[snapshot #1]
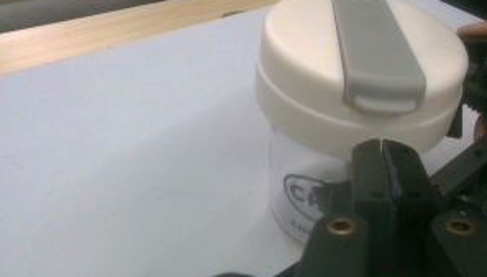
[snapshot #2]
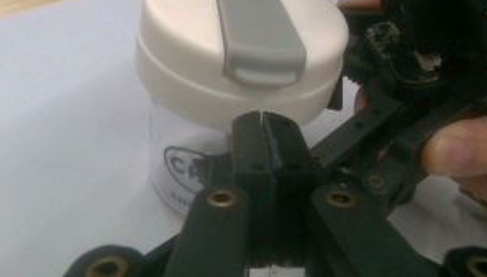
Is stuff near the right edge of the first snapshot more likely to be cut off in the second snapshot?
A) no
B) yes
A

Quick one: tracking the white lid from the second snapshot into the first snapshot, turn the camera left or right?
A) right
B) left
A

